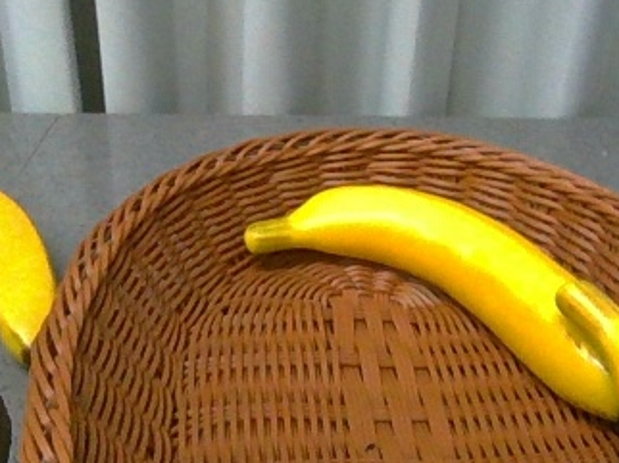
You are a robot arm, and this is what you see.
Q: What's the camera's distance to the surface at (x=0, y=152)?
A: The range from the camera to the surface at (x=0, y=152) is 539 millimeters.
Q: is the surface at (x=154, y=450) behind the surface at (x=250, y=260) depth-wise
(yes/no)
A: No.
Q: In this picture, how far from the camera is the surface at (x=408, y=333)?
A: Along the camera's viewing axis, the surface at (x=408, y=333) is 357 millimeters out.
Q: I want to know how far the surface at (x=414, y=417) is from the camera.
A: In camera coordinates, the surface at (x=414, y=417) has a depth of 311 millimeters.
Q: how far the surface at (x=0, y=152) from the surface at (x=408, y=333)
A: The real-world distance between the surface at (x=0, y=152) and the surface at (x=408, y=333) is approximately 341 millimeters.
